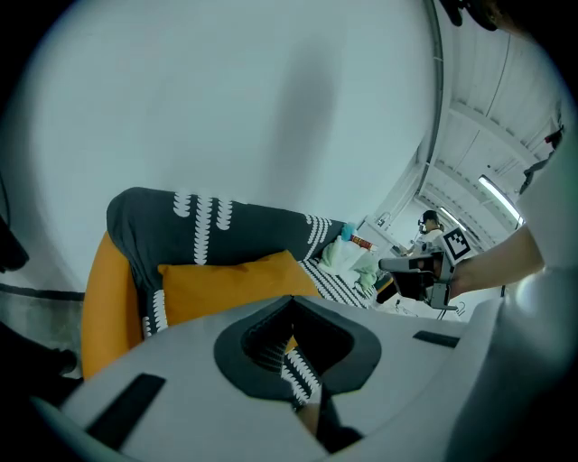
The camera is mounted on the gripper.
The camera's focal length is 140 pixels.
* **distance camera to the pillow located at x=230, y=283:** 13.8 in
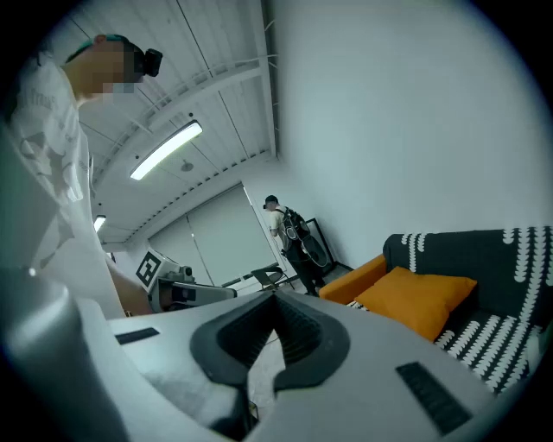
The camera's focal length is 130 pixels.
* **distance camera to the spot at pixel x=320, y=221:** 81.6 in
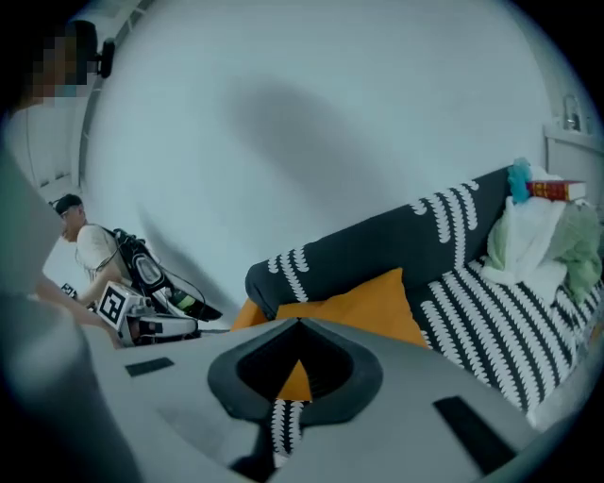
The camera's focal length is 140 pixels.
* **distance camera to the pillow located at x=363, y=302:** 13.5 in
